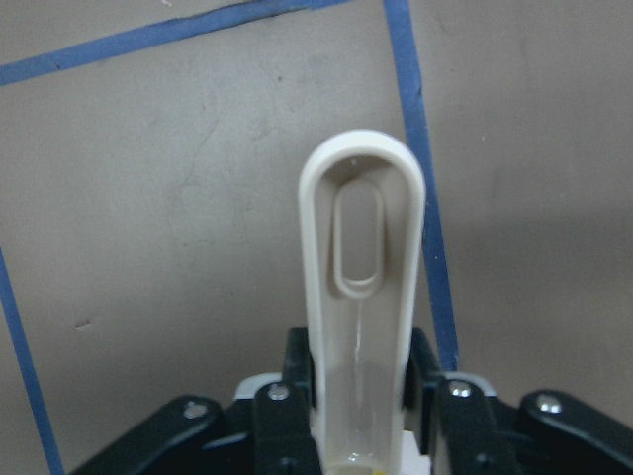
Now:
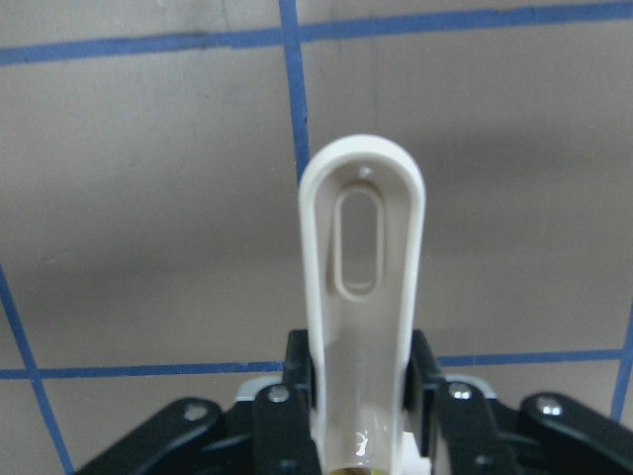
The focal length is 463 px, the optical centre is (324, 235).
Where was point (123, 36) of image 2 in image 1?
[171, 16]
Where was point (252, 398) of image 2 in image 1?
on the gripper
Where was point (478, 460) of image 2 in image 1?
on the gripper
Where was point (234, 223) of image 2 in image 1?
hidden
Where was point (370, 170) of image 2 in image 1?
moved
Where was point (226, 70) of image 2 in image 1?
[305, 39]
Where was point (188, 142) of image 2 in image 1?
[257, 146]
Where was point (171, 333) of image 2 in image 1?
hidden
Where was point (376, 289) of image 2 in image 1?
moved
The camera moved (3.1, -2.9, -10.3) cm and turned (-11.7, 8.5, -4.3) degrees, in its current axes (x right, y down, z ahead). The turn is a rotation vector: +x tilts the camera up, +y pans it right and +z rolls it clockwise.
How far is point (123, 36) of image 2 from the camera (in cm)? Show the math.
In image 1: (171, 16)
Lens distortion: small
Without the rotation = (171, 16) rotated by (11.7, -8.5, 4.3) degrees = (87, -152)
Parallax in y = -152 - 36 = -188 px
Pixels from centre = -152 - 235 = -387 px
Depth = (focal length × move down - pixels from centre × move ahead) / parallax = (463 × (-2.9) - (-387) × (-10.3)) / (-188) = (-1342.7 - 3986.1) / (-188) = -5328.8 / (-188) = 28.3 cm
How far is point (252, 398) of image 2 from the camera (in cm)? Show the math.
In image 1: it moves with the camera, so can't triangulate
Estimated depth ≈ 10.8 cm
